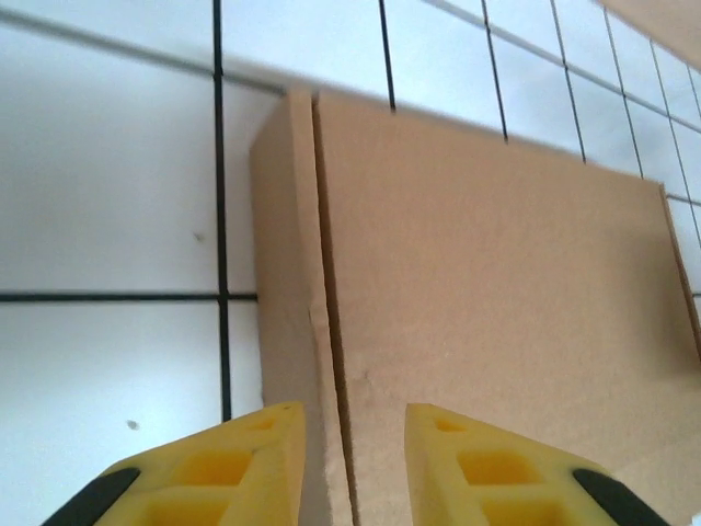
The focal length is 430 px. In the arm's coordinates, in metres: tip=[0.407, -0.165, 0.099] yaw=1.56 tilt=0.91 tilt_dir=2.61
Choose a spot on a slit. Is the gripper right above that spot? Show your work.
Slit: pixel (333, 329)
Going straight down, the gripper lands at: (227, 411)
Error right in the picture: about 0.018 m
Error up in the picture: about 0.026 m
Picture right, in the arm's axes = (cos(yaw), sin(yaw)) = (cos(1.56), sin(1.56)) = (0.011, 1.000)
Picture up, in the arm's axes = (-sin(yaw), cos(yaw)) = (-1.000, 0.011)
Move = error right * picture right + error up * picture up = 0.018 * (0.011, 1.000) + 0.026 * (-1.000, 0.011) = (-0.026, 0.018) m
New position = tip + move = (0.407, -0.165) + (-0.026, 0.018) = (0.381, -0.147) m
Length of the move = sqrt((-0.026)^2 + 0.018^2) = 0.032 m
Lined up (within 0.02 m)? 0.032 >= 0.02, so no
